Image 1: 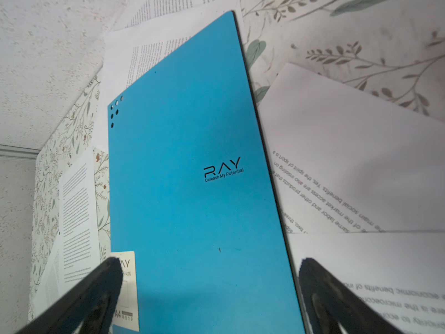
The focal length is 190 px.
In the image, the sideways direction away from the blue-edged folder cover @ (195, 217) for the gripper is right.
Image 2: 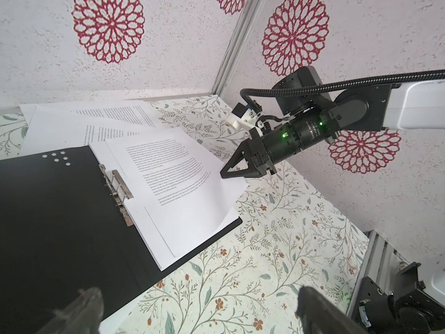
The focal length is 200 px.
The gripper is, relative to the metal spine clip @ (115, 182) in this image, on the right.
